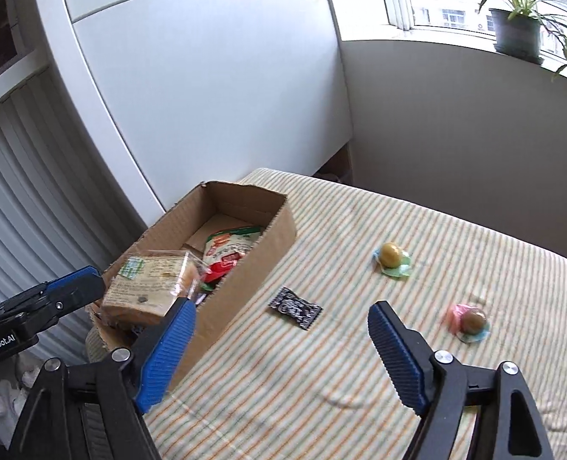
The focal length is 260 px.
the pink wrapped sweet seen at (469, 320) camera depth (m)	0.19
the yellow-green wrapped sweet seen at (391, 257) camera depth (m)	0.27
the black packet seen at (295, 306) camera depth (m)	0.26
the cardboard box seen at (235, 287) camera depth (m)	0.25
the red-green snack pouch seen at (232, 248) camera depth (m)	0.31
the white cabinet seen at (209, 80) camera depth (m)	0.37
